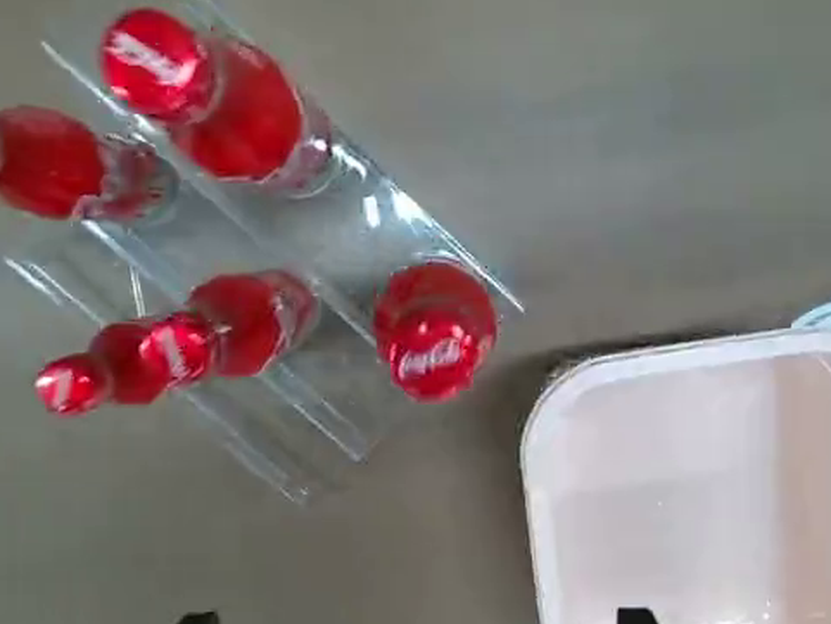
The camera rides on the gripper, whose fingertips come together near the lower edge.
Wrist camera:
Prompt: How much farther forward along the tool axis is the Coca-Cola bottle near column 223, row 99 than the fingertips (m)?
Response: 0.072 m.

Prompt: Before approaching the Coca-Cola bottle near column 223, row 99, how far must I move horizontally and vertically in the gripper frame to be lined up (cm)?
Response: Left: 6.7 cm, up: 13.6 cm.

